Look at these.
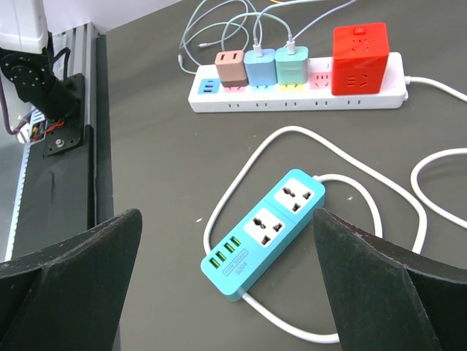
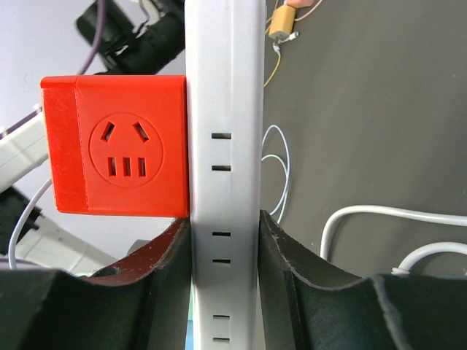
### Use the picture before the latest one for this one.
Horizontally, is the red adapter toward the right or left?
Right.

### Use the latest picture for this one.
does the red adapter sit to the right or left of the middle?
Left.

